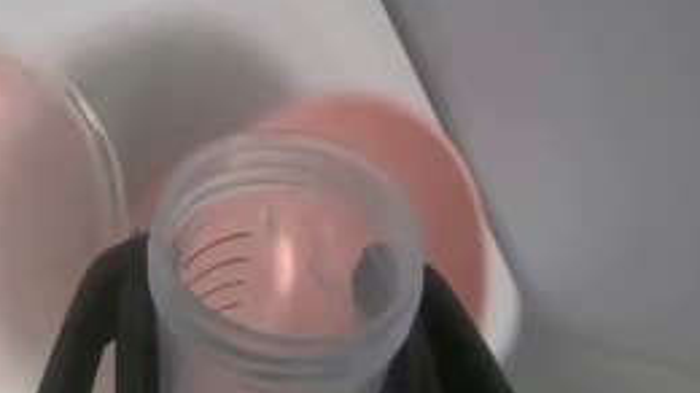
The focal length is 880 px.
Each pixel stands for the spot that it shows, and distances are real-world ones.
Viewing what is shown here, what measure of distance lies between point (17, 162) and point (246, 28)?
0.336 feet

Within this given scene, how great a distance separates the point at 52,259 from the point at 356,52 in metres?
0.155

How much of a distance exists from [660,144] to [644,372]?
159 millimetres

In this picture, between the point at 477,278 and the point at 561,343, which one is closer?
the point at 477,278

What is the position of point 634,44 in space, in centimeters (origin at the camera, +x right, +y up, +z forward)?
(9.3, 5.0, 32.5)

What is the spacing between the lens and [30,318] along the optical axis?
284mm

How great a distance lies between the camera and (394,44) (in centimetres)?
38.8

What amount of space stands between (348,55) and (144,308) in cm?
27.2

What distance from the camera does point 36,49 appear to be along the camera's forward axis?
0.906 ft

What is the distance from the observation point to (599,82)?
34.5cm

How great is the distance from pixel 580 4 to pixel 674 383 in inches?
8.53

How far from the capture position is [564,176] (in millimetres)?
394

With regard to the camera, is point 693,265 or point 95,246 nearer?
point 95,246

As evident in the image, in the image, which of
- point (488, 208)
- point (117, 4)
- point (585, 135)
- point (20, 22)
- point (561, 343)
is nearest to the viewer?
point (20, 22)

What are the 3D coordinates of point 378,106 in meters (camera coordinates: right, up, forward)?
(0.008, 0.028, 0.287)

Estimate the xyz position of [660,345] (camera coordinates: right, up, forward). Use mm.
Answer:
(145, -72, 440)

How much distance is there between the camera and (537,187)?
1.344ft

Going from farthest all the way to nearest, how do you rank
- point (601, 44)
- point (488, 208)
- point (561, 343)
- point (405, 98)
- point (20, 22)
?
1. point (561, 343)
2. point (488, 208)
3. point (405, 98)
4. point (601, 44)
5. point (20, 22)

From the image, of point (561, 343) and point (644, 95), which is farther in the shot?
point (561, 343)

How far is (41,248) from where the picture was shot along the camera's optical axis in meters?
0.285

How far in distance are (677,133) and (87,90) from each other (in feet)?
0.682

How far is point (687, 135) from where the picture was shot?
338mm

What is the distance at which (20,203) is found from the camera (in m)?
0.277
